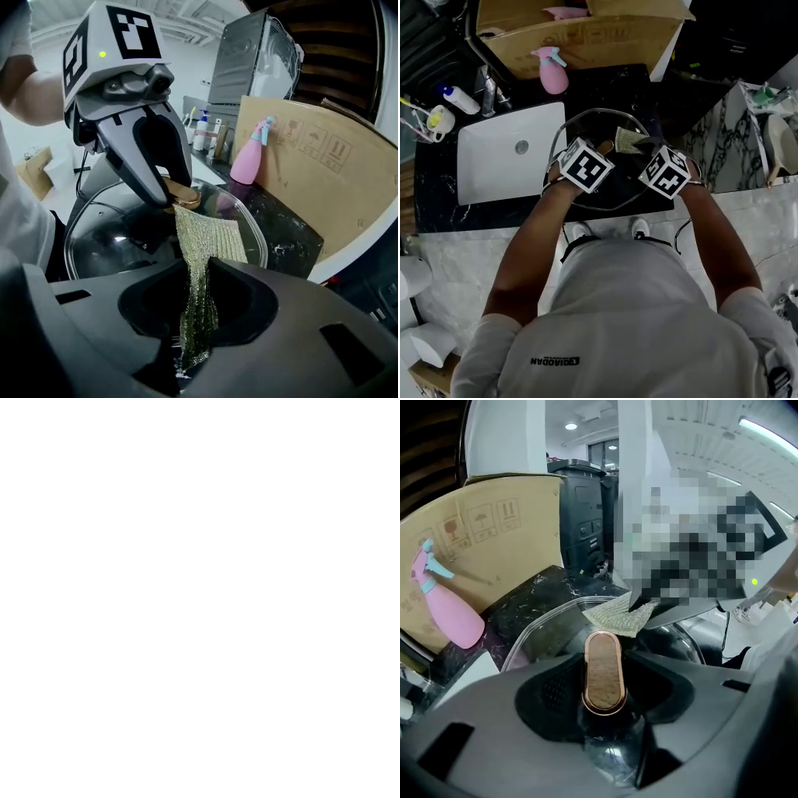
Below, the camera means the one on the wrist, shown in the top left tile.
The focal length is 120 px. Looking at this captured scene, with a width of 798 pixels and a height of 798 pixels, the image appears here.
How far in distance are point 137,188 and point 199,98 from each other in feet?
8.146

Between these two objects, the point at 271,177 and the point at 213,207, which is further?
the point at 271,177

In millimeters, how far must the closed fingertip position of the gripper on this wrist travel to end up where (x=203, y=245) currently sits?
12

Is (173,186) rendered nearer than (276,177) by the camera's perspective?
Yes

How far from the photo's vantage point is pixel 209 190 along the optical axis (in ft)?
0.925

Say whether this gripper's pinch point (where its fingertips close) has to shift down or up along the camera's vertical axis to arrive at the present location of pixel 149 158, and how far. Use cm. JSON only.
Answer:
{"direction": "up", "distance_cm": 9.1}

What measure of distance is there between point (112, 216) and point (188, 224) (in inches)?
5.58

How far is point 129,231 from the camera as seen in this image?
0.158 m

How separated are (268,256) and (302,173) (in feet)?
0.758

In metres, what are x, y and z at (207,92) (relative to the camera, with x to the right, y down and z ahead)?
(0.145, -2.162, 1.884)

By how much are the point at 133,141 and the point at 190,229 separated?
9.9 cm

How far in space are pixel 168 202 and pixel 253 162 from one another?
0.303m

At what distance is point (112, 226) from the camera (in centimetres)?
15.6

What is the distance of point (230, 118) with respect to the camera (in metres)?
0.733

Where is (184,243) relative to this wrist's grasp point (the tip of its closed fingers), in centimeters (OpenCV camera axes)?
(-1.1, -1.1, 0.3)

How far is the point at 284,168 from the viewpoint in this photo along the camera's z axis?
280mm

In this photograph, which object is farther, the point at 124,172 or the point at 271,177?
the point at 271,177

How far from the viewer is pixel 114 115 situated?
0.242 ft

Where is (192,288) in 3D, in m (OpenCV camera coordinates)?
(-0.006, 0.074, 0.083)

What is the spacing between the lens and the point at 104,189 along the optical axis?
0.207 metres

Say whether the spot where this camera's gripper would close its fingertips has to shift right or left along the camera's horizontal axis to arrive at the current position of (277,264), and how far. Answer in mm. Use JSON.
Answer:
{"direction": "right", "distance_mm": 129}

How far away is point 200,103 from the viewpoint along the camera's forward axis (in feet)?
5.928

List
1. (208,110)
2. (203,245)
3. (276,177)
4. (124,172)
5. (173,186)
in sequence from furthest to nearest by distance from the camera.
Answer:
(208,110)
(276,177)
(173,186)
(203,245)
(124,172)

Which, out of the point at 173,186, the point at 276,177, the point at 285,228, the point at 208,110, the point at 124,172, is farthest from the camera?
the point at 208,110

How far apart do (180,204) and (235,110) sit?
2.862ft

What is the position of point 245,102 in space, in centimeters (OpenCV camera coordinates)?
(16.0, -34.3, 32.8)

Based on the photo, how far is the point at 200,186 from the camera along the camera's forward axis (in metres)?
0.292
